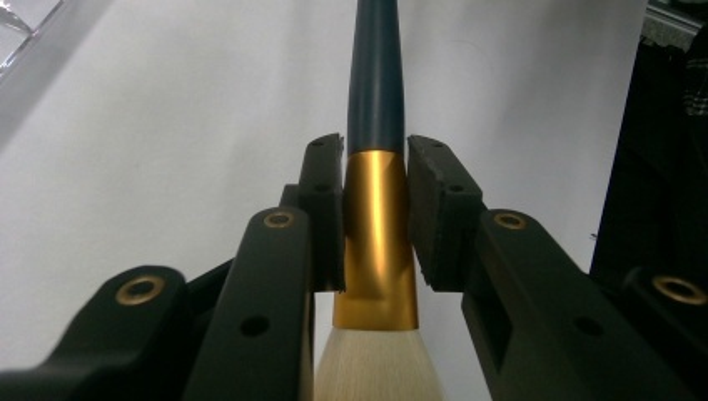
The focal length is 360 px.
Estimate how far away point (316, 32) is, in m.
0.197
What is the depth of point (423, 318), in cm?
16.2
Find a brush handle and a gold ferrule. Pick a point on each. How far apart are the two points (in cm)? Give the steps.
Brush handle: at (376, 117), depth: about 9.4 cm
Gold ferrule: at (376, 304), depth: about 8.4 cm
Offset across the image: about 4.6 cm
Depth offset = 9.4 - 8.4 = 1.0 cm
Total distance = sqrt(offset across the image^2 + depth offset^2) = sqrt(4.6^2 + 1.0^2) = 4.7 cm
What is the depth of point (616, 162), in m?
0.218
